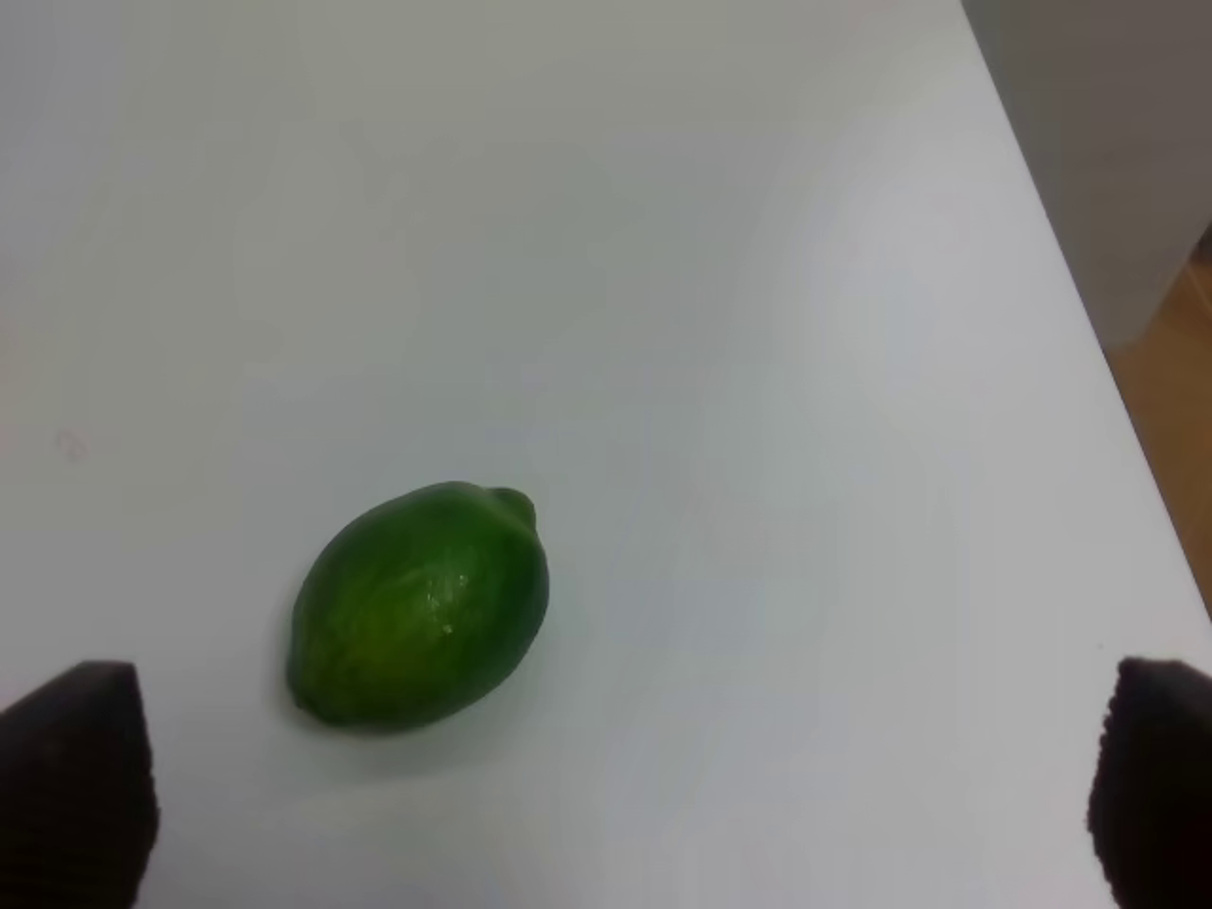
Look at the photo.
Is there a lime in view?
Yes
